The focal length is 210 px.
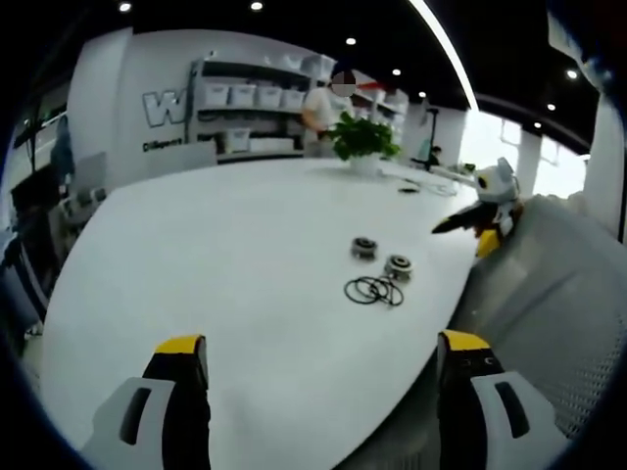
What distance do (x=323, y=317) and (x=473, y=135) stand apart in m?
5.514

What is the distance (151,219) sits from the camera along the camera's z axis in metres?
0.368

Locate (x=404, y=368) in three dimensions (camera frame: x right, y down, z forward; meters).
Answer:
(0.078, 0.118, 0.153)

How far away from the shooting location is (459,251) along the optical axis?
364 millimetres

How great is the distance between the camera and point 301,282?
252mm

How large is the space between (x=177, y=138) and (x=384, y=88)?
403.0cm

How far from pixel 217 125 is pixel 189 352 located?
2.833 meters

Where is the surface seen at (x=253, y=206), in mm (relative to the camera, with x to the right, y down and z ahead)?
(-156, -82, 473)

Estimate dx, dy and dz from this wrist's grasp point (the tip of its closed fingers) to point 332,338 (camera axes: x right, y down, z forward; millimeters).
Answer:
(10, 35, 68)

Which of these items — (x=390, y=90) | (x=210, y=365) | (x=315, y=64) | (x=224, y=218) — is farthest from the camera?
(x=390, y=90)

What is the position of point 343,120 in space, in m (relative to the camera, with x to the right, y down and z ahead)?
(0.118, -0.577, 0.883)

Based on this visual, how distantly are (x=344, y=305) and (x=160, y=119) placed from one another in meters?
2.762

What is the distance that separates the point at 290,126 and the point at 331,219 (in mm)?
2903

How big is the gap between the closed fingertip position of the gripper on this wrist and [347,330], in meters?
0.087

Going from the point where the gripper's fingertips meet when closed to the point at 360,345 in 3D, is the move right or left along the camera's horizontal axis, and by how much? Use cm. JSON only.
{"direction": "right", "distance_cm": 3.6}

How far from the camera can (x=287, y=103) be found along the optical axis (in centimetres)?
204.8

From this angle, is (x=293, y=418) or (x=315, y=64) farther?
(x=315, y=64)

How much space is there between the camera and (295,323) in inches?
7.72

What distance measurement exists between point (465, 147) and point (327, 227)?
5254mm

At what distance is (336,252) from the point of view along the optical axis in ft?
1.058

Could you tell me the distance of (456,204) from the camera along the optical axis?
2.434ft

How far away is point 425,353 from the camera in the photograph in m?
0.166

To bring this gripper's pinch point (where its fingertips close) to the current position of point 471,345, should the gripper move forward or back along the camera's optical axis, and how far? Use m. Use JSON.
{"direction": "back", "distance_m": 0.044}

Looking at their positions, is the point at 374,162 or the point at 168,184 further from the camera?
the point at 374,162

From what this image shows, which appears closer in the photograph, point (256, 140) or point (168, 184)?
point (168, 184)

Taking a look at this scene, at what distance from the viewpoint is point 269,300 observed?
22.1cm

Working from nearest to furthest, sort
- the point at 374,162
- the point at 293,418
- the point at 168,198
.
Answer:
the point at 293,418, the point at 168,198, the point at 374,162
